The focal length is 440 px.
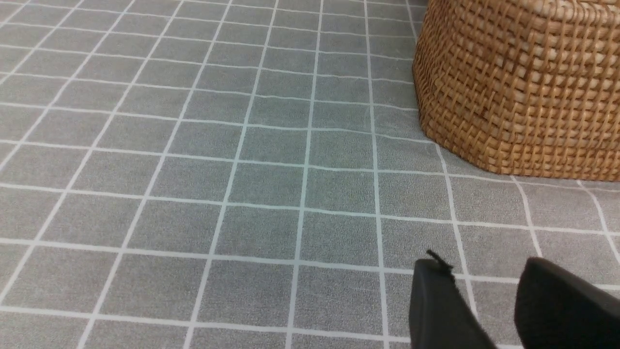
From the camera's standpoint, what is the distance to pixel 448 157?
1.050 ft

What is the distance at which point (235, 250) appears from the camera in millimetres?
250

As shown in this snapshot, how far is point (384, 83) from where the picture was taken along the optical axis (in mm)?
390

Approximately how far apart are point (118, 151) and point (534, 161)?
0.933ft

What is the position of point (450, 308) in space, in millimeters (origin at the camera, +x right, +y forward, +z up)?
(27, 87, -25)

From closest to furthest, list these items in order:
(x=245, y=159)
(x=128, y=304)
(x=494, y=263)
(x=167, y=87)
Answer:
1. (x=128, y=304)
2. (x=494, y=263)
3. (x=245, y=159)
4. (x=167, y=87)

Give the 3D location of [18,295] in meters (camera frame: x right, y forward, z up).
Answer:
(-0.149, 0.222, -0.059)

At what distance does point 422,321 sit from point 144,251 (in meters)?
0.20

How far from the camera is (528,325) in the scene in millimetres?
112

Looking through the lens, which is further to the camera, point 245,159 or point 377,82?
point 377,82

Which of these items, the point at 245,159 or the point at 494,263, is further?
the point at 245,159

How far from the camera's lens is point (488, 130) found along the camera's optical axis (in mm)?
291

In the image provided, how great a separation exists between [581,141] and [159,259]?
0.27 metres

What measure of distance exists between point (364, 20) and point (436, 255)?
31.9cm

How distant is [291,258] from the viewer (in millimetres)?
249

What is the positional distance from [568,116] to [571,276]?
20.4 cm

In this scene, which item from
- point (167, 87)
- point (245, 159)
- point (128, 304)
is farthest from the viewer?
point (167, 87)

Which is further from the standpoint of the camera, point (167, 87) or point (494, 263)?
point (167, 87)

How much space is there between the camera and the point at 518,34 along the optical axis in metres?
0.25

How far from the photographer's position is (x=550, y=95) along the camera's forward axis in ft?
0.87

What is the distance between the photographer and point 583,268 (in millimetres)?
257

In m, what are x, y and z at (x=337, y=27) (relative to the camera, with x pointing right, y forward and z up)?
(0.026, 0.460, 0.160)

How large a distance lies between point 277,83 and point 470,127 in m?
0.17
